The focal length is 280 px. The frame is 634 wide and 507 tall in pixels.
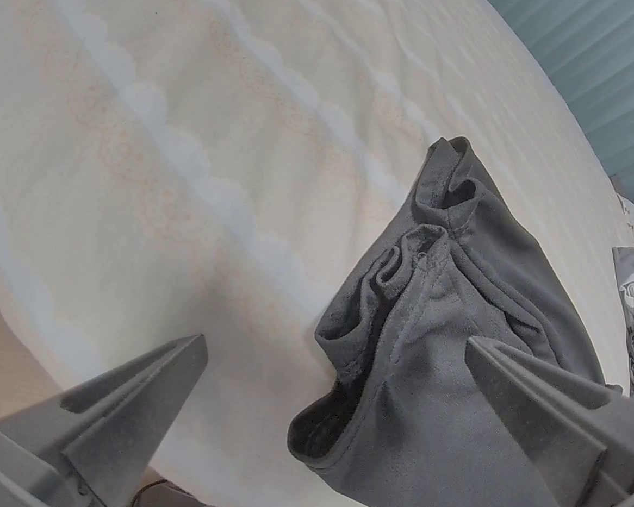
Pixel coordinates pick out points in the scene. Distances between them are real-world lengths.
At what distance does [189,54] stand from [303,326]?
0.446ft

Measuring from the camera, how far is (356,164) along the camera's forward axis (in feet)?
0.470

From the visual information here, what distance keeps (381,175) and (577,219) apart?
1.459 ft

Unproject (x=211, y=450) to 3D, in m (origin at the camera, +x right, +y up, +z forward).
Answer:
(-0.037, -0.070, 0.088)

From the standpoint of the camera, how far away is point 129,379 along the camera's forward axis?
0.065 m

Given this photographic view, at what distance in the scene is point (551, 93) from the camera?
0.664 metres

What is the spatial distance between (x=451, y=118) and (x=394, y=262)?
165mm

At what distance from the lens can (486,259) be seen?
0.174 meters

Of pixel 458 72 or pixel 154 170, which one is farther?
pixel 458 72

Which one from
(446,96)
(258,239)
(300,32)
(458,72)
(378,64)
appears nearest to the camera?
(258,239)

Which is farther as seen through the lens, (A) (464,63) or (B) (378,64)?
(A) (464,63)

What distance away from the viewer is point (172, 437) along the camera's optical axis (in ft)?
0.275

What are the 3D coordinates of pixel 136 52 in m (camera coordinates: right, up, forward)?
(-0.085, 0.088, 0.096)

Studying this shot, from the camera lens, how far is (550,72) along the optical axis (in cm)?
99.4

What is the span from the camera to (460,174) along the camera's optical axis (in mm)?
162

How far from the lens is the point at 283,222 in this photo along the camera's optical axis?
11.6 centimetres

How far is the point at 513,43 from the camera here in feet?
1.954

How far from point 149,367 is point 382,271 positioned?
98 mm

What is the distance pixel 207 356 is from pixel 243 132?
91 millimetres

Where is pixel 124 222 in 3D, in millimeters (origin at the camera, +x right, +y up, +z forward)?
(-66, 9, 87)

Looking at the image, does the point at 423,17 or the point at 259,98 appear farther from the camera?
the point at 423,17

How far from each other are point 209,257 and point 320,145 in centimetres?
7.8

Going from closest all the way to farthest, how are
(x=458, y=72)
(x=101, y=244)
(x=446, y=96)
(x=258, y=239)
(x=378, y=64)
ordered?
(x=101, y=244), (x=258, y=239), (x=378, y=64), (x=446, y=96), (x=458, y=72)
